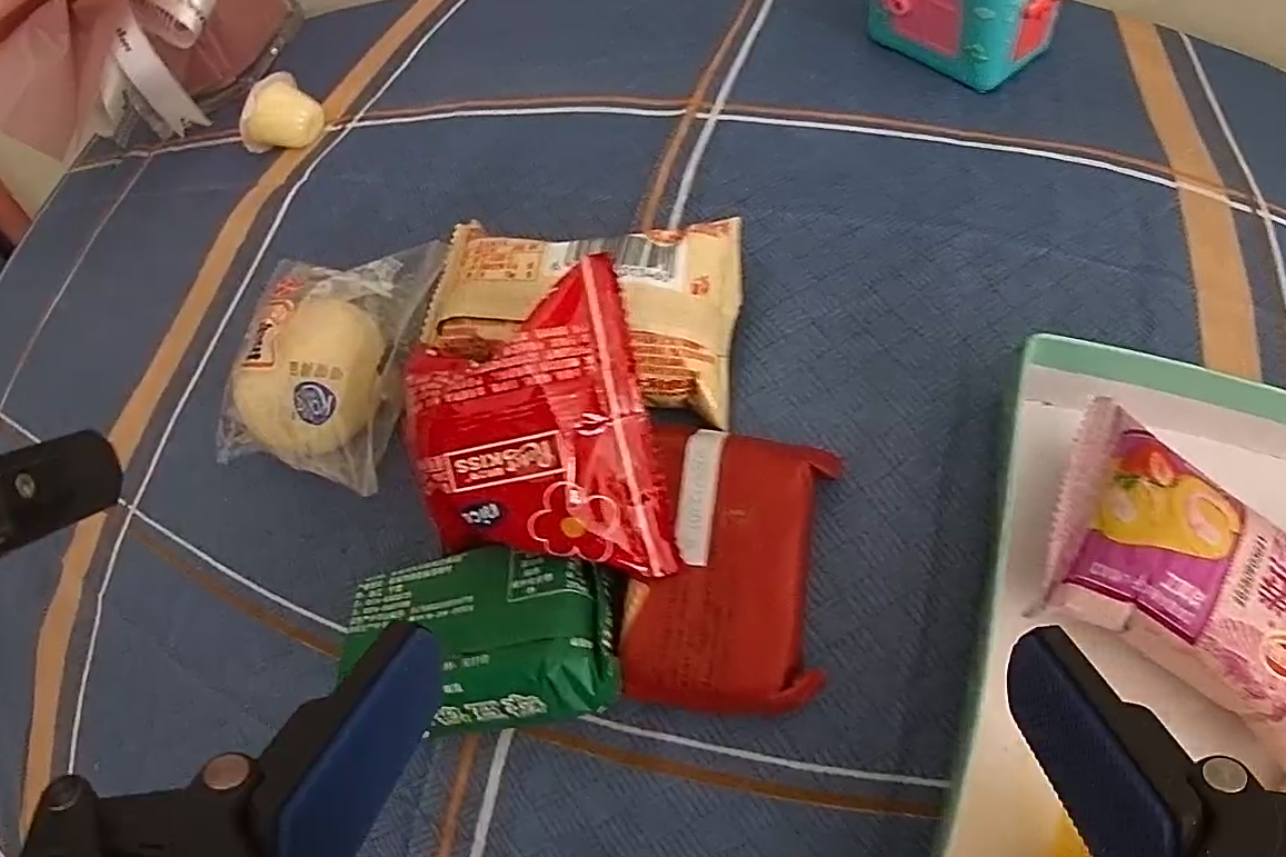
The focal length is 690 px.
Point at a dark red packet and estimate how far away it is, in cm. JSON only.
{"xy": [709, 639], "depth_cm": 14.9}
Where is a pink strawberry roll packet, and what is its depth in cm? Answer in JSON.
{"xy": [1160, 558], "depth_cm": 13.0}
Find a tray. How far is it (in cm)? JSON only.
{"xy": [994, 849], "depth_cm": 13.6}
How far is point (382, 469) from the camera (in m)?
0.203
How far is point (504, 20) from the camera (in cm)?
32.4
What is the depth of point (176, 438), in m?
0.220
